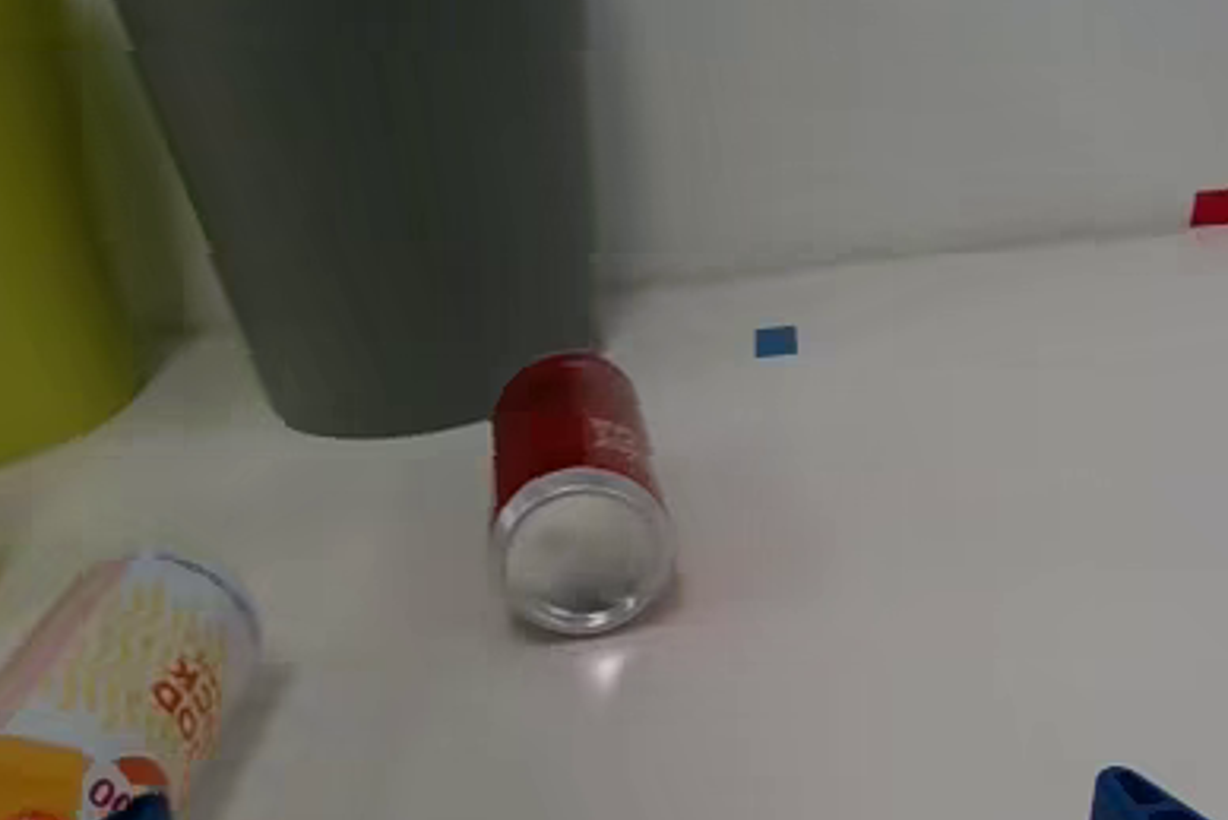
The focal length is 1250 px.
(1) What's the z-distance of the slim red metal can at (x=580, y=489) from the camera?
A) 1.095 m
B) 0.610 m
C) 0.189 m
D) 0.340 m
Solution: D
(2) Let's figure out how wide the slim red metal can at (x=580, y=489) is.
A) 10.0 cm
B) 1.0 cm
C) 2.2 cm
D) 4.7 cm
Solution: D
